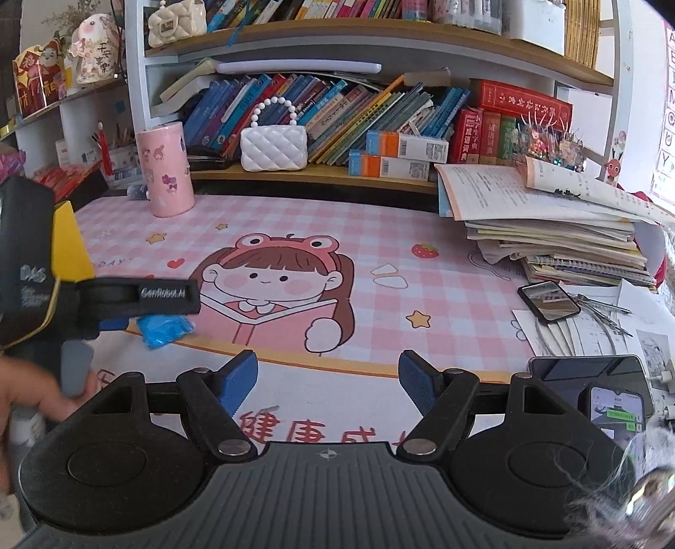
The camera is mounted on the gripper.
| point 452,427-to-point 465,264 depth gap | 0.330 m |
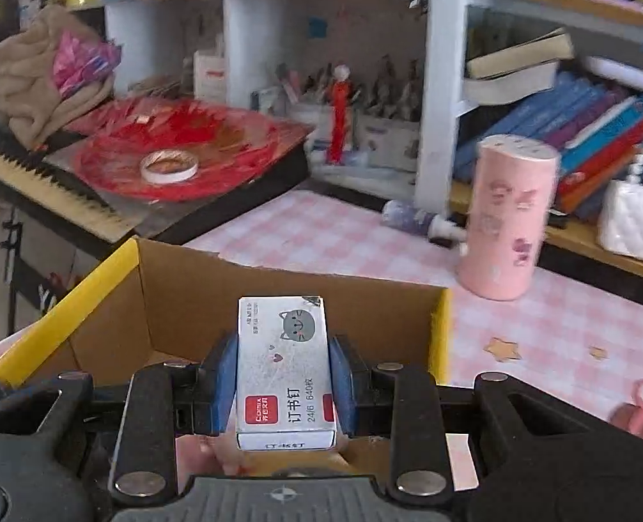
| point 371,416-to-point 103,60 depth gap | 0.855 m |
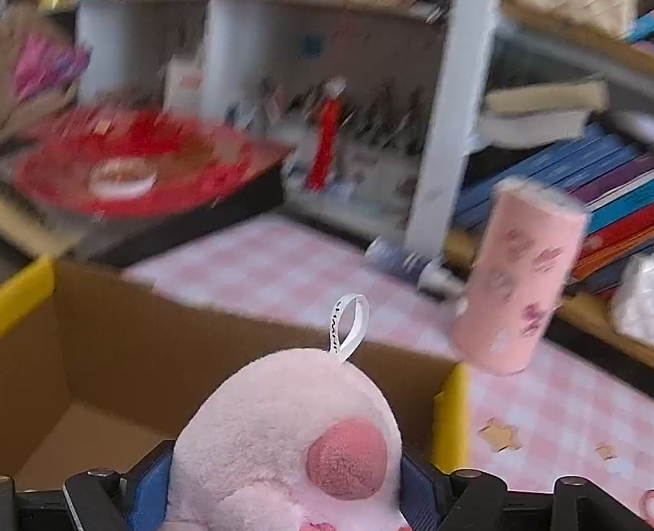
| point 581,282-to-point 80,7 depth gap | 0.302 m |
